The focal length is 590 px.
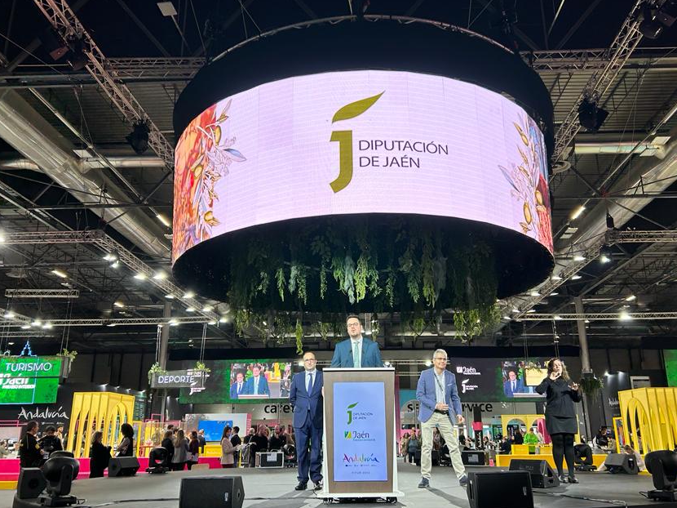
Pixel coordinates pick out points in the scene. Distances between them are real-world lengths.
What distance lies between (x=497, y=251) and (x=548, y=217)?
0.84 metres

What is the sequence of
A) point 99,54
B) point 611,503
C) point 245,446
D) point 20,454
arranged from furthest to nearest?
point 245,446 → point 20,454 → point 99,54 → point 611,503

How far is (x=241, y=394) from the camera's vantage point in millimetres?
26196

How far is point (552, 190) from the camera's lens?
613 inches

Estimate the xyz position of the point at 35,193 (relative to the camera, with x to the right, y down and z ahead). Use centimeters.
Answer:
(-723, -144, 1407)

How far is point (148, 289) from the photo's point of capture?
25363mm

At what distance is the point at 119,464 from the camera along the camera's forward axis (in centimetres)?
1045

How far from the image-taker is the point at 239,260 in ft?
22.7

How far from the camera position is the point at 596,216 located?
629 inches

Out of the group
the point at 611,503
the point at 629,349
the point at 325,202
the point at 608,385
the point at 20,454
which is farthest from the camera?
the point at 629,349

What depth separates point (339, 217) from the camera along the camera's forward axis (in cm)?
626

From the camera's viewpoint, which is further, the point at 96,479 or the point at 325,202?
the point at 96,479

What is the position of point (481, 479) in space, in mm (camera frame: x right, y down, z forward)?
(1032, 1615, 4295)

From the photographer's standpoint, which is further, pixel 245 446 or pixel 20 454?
pixel 245 446

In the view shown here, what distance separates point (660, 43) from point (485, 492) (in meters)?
8.26

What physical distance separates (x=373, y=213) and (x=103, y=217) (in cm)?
1132

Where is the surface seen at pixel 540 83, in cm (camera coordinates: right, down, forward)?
(252, -212, 724)

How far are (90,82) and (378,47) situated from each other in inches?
214

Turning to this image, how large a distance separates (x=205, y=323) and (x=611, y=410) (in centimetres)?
1833

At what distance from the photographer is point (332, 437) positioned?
5.10 metres

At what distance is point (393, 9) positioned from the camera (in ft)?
29.3

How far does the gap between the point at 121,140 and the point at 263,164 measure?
883 centimetres

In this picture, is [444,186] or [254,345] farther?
[254,345]
